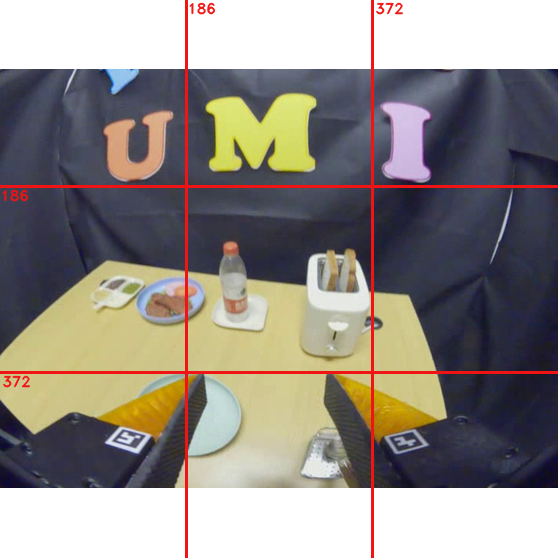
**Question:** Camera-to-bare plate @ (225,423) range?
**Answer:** Around 363mm

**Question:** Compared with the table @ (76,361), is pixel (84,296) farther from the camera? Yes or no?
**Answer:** Yes

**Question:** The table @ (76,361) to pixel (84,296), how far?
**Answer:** Around 317mm

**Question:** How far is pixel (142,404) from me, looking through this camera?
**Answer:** Around 93mm

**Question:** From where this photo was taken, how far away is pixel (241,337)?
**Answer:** Around 571mm

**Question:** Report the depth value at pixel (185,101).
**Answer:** Around 583mm

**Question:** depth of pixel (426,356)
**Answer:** Around 496mm

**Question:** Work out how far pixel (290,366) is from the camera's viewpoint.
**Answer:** Around 497mm

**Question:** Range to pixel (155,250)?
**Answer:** Around 882mm

